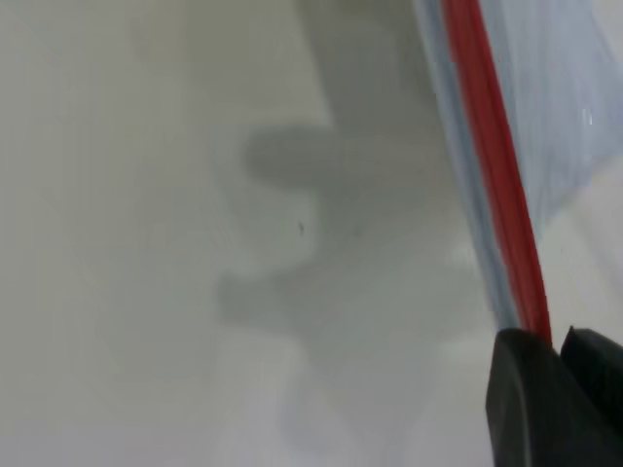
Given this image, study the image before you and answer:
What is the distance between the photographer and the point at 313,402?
296 millimetres

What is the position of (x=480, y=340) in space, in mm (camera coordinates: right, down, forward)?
(79, 48, 291)

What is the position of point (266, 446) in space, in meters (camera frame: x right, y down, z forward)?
(-0.026, 0.103, 0.300)

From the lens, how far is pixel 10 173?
279mm

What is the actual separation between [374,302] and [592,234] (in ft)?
0.353

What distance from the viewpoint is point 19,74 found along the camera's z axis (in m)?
0.273

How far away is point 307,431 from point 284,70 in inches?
6.89

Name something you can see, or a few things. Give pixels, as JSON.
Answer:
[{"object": "zipper", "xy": [496, 164]}]

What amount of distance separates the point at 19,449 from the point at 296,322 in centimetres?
15.2

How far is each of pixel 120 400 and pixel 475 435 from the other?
0.176 m

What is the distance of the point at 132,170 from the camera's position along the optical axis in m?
0.278

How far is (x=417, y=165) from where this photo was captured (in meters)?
0.279

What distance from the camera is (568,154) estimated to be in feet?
0.925

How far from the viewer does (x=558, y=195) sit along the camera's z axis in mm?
284

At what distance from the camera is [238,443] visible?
299 mm
